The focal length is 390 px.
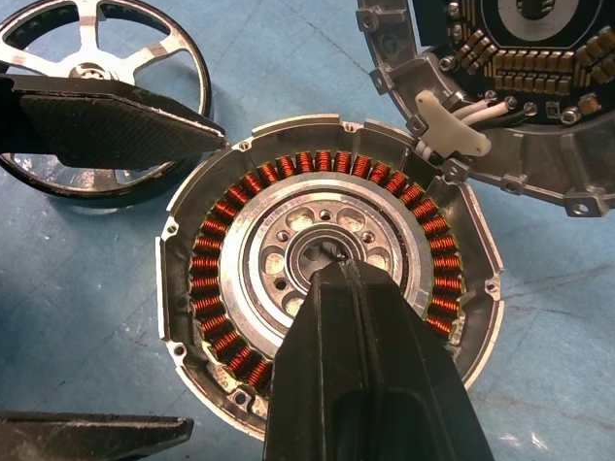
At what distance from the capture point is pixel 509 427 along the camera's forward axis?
12.1 centimetres

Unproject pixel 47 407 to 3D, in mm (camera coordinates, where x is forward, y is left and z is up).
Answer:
(125, 87, -59)

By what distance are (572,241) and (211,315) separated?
0.13 m

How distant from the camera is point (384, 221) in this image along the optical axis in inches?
4.67

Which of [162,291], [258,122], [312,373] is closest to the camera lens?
[312,373]

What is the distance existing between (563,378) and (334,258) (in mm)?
86

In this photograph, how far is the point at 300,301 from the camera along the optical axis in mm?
118

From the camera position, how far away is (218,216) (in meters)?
0.12

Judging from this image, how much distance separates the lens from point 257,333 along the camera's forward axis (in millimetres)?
110

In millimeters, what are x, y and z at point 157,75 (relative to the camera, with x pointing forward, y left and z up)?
(181, 71, 74)

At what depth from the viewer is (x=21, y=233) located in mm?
150

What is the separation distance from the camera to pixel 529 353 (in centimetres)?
12.9

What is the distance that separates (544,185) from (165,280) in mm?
104

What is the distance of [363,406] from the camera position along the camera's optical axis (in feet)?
0.19

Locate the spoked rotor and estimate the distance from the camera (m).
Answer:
(89,67), 0.141 m

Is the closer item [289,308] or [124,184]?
[289,308]

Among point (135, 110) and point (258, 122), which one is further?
point (258, 122)
